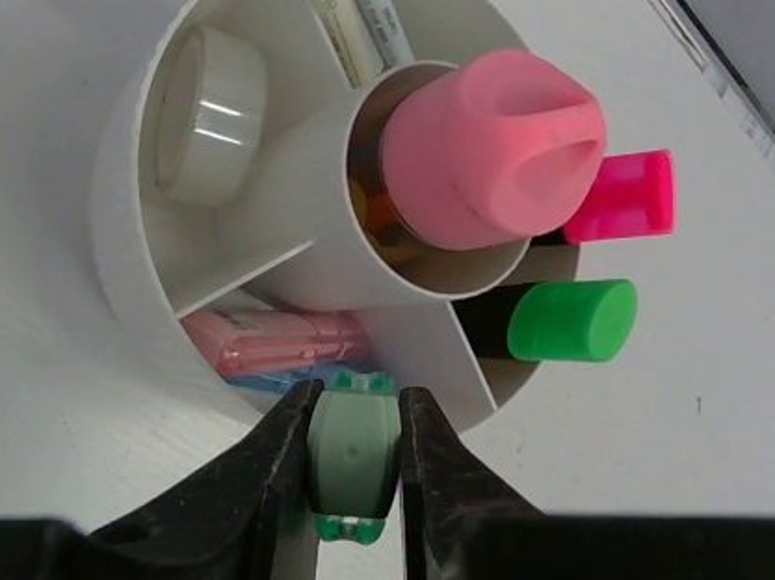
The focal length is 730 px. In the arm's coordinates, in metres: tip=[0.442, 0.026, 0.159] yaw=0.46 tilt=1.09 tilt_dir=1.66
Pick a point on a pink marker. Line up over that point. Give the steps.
Pink marker: at (251, 341)
Where the gripper would land: (235, 395)
Gap right in the picture ~ 0.003 m
Gap up in the picture ~ 0.015 m
Picture right, in the arm's axes = (cos(yaw), sin(yaw)) = (cos(0.46), sin(0.46)) = (0.896, 0.444)
Picture up, in the arm's axes = (-sin(yaw), cos(yaw)) = (-0.444, 0.896)
Move = gap right * picture right + gap up * picture up = 0.003 * (0.896, 0.444) + 0.015 * (-0.444, 0.896) = (-0.004, 0.015) m
Target = tip + move = (0.442, 0.026) + (-0.004, 0.015) = (0.438, 0.041) m
Length of the move = sqrt((-0.004)**2 + 0.015**2) = 0.016 m
Lined up already (within 0.02 m)? 0.016 < 0.02, so yes
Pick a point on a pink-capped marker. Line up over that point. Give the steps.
Pink-capped marker: at (491, 153)
Where the gripper would land: (235, 395)
Gap right in the picture ~ 0.019 m
Gap up in the picture ~ 0.051 m
Picture right, in the arm's axes = (cos(yaw), sin(yaw)) = (cos(0.46), sin(0.46)) = (0.896, 0.444)
Picture up, in the arm's axes = (-sin(yaw), cos(yaw)) = (-0.444, 0.896)
Move = gap right * picture right + gap up * picture up = 0.019 * (0.896, 0.444) + 0.051 * (-0.444, 0.896) = (-0.006, 0.054) m
Target = tip + move = (0.442, 0.026) + (-0.006, 0.054) = (0.436, 0.080) m
Length of the move = sqrt((-0.006)**2 + 0.054**2) = 0.054 m
Lined up already (within 0.02 m)? 0.054 >= 0.02, so no
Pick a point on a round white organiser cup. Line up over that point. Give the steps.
Round white organiser cup: at (173, 257)
Where the gripper would land: (235, 395)
Gap right in the picture ~ -0.008 m
Gap up in the picture ~ 0.044 m
Picture right, in the arm's axes = (cos(yaw), sin(yaw)) = (cos(0.46), sin(0.46)) = (0.896, 0.444)
Picture up, in the arm's axes = (-sin(yaw), cos(yaw)) = (-0.444, 0.896)
Move = gap right * picture right + gap up * picture up = -0.008 * (0.896, 0.444) + 0.044 * (-0.444, 0.896) = (-0.027, 0.036) m
Target = tip + move = (0.442, 0.026) + (-0.027, 0.036) = (0.415, 0.062) m
Length of the move = sqrt((-0.027)**2 + 0.036**2) = 0.045 m
Lined up already (within 0.02 m)? 0.045 >= 0.02, so no
